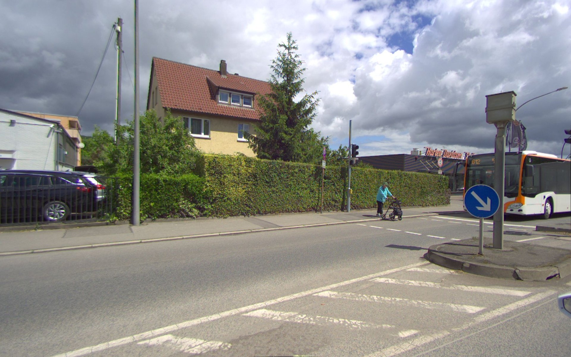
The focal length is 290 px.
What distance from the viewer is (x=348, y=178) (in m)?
14.0

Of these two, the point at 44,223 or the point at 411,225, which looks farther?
the point at 411,225

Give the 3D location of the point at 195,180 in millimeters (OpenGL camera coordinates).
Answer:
(-3155, 4, -10057)

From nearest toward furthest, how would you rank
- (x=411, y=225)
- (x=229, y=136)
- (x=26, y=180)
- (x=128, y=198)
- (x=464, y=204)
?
(x=464, y=204) → (x=26, y=180) → (x=128, y=198) → (x=411, y=225) → (x=229, y=136)

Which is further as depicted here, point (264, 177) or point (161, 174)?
point (264, 177)

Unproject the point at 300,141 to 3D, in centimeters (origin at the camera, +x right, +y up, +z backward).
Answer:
(73, 209, -1609)

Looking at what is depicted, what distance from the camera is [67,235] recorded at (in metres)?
7.15

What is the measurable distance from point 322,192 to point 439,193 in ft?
33.8

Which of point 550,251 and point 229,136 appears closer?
point 550,251

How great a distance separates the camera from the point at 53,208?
28.4ft

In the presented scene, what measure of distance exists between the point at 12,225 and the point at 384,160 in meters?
30.7

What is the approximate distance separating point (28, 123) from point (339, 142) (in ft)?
84.3

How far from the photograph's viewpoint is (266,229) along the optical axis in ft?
29.2

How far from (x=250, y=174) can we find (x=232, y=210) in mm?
1486

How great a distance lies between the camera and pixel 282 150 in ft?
52.8

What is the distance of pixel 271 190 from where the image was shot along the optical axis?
11.8m

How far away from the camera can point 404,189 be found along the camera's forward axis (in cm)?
1705

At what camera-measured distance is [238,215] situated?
10970mm

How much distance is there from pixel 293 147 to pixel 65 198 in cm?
964

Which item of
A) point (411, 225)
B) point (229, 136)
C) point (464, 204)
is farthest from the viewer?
point (229, 136)

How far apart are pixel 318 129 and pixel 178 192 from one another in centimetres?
1071

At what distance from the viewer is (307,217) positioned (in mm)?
11162

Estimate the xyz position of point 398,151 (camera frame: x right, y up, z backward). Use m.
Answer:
(11.65, 2.92, -30.75)
